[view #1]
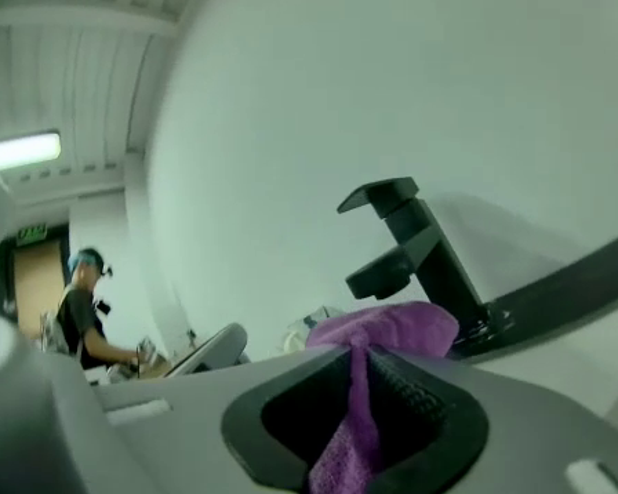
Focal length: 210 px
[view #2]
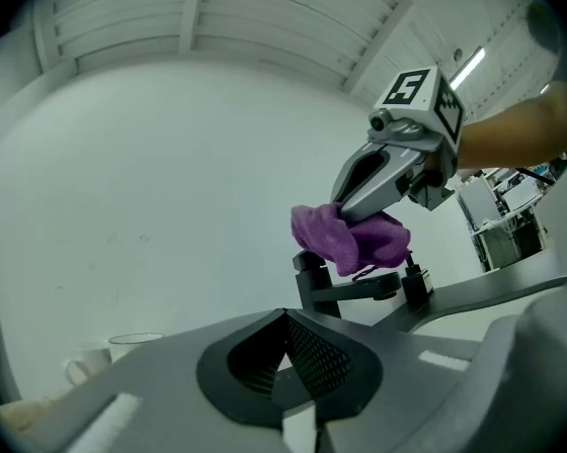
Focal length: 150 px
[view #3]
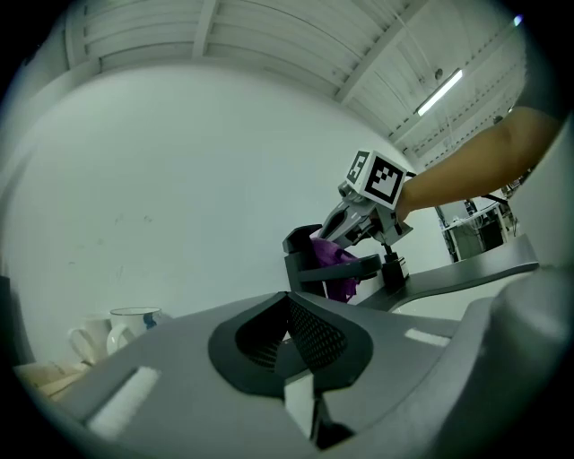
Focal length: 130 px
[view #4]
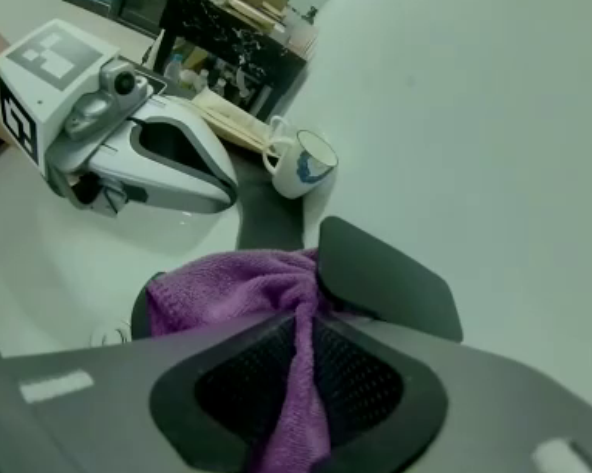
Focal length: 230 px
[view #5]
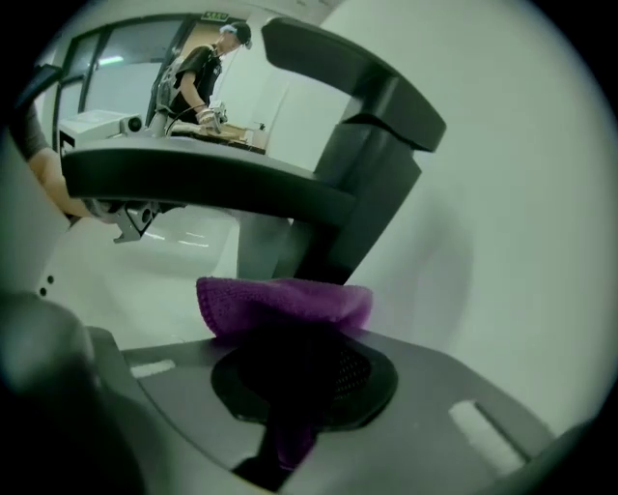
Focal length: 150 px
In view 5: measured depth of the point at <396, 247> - 0.104 m
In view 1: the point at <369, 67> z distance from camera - 0.232 m
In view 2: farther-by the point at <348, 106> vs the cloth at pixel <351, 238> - 0.950 m
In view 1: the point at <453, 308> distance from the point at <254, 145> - 0.487 m
